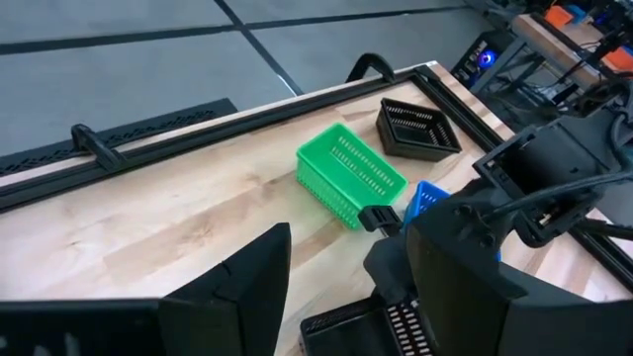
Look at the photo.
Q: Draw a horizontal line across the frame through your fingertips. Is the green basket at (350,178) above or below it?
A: above
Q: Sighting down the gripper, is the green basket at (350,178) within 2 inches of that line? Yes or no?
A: no
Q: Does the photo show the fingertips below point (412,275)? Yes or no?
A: no
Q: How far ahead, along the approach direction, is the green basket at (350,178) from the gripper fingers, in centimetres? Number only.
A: 42.1
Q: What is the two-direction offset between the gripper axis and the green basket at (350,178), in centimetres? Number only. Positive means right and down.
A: 4.1, 12.7
